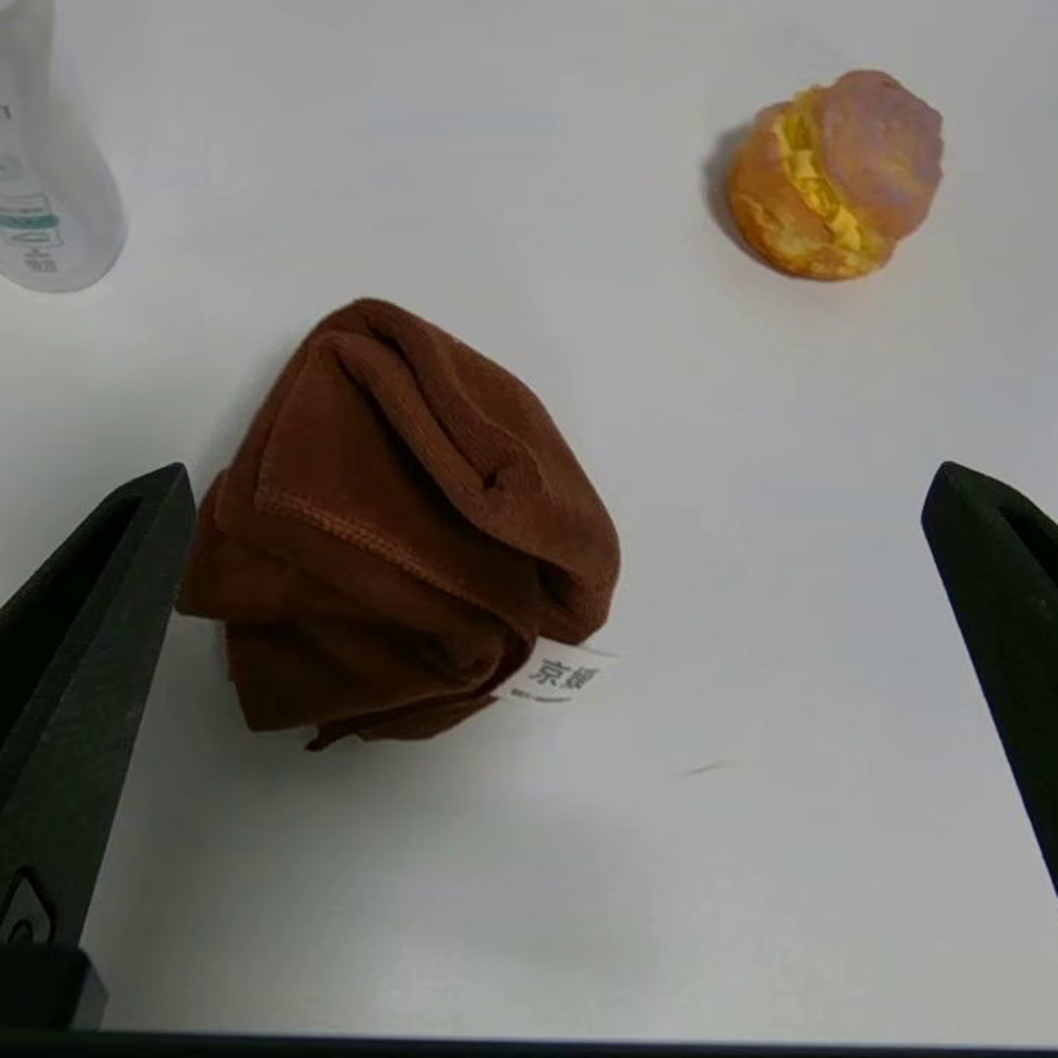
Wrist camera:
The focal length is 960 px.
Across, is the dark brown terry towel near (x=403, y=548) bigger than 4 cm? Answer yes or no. yes
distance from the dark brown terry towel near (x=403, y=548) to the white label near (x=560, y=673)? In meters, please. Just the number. 0.070
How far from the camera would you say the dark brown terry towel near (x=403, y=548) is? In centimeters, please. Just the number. 24.2
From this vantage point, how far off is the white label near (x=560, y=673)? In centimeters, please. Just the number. 28.3
